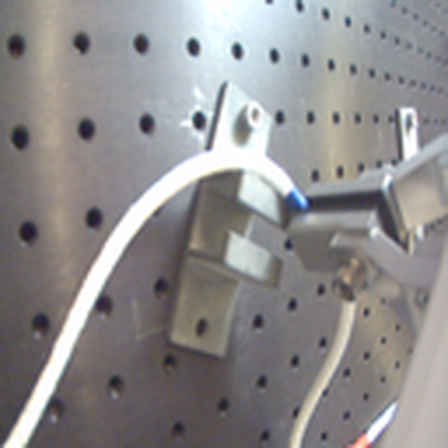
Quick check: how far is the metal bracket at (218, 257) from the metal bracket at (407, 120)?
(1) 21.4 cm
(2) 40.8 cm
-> (1)
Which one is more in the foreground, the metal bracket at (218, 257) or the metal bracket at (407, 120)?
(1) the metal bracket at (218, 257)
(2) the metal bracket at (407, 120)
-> (1)
